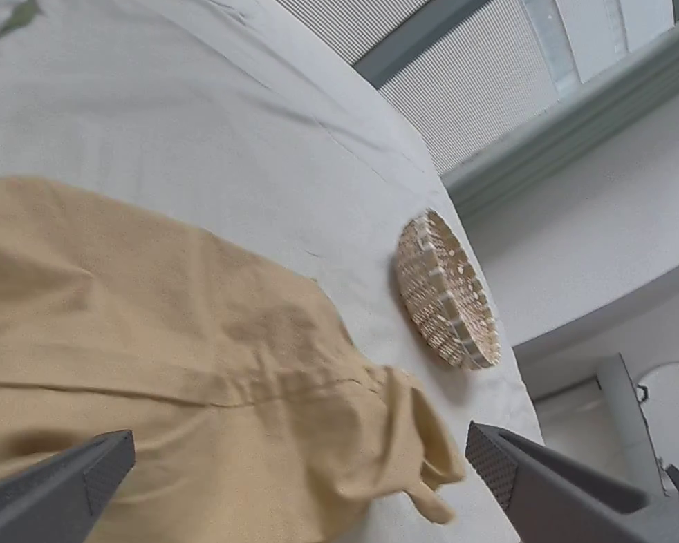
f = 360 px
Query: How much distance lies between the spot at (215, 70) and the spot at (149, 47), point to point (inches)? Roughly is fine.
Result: roughly 4 inches
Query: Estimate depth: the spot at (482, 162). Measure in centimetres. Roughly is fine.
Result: roughly 169 centimetres
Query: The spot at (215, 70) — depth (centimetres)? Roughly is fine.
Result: roughly 43 centimetres
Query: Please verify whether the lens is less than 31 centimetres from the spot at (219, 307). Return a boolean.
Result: true
